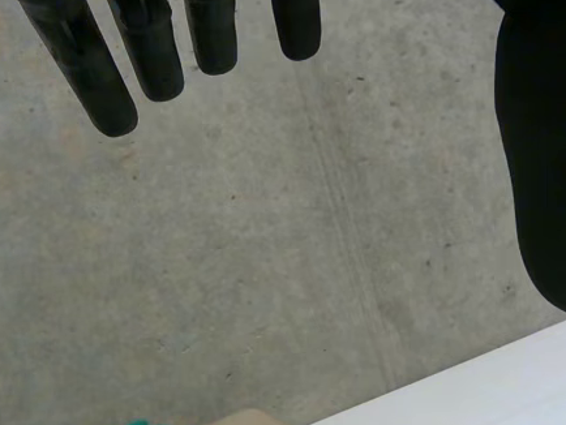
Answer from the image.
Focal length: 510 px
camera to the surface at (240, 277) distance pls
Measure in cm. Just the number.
66.4
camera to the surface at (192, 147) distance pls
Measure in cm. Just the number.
65.8
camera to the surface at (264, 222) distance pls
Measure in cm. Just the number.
67.2
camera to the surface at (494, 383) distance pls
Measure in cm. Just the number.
61.1
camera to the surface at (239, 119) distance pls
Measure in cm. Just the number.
67.1
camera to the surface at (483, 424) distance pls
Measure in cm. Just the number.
52.4
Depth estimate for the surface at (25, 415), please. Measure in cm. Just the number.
61.1
